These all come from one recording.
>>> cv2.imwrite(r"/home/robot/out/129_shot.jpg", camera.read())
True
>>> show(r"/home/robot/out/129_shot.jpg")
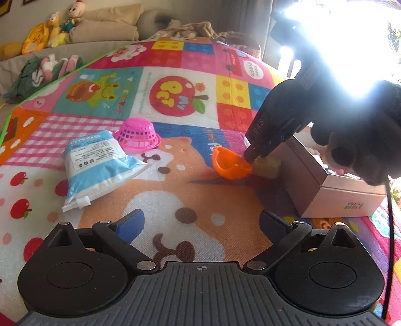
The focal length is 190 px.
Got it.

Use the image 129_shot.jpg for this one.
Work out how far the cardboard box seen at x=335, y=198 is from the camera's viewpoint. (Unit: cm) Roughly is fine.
19 cm
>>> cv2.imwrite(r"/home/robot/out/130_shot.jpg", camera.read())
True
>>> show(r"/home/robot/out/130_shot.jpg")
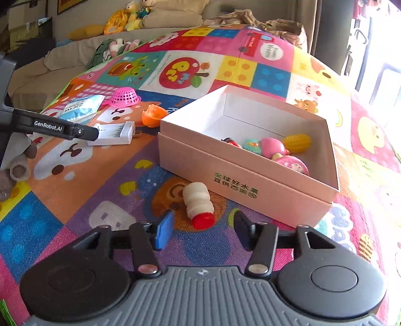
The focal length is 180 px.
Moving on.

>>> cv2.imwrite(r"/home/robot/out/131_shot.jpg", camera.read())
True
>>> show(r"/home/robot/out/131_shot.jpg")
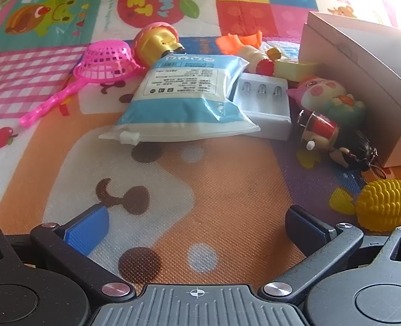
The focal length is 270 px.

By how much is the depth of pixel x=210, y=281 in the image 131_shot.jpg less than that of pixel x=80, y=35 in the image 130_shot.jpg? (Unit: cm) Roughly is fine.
100 cm
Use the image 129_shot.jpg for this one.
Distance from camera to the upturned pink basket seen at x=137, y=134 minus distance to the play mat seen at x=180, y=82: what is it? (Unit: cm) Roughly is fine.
-18 cm
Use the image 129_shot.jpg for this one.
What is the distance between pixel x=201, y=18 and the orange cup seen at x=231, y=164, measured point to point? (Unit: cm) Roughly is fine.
128 cm
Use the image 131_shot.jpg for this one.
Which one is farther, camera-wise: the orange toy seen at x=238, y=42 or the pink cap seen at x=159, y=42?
the orange toy
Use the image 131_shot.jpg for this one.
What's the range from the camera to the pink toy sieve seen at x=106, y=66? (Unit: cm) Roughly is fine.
27 cm
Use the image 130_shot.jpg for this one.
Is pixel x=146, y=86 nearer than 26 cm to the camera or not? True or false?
false
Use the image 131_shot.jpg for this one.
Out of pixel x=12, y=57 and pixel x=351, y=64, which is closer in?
pixel x=351, y=64
